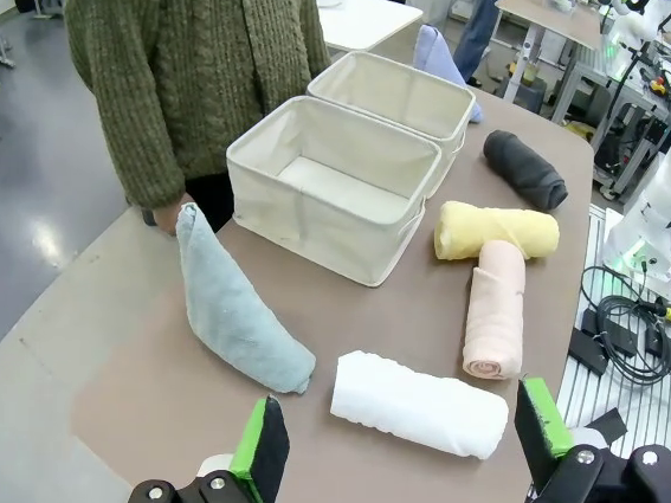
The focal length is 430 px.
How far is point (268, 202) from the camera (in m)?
0.620
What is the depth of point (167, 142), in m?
0.630
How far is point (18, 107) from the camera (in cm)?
229.9
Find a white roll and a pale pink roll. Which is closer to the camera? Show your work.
White roll: pixel (455, 418), depth ≈ 47.5 cm
Pale pink roll: pixel (496, 297), depth ≈ 57.8 cm
Comparison: 47.5 < 57.8
Answer: white roll
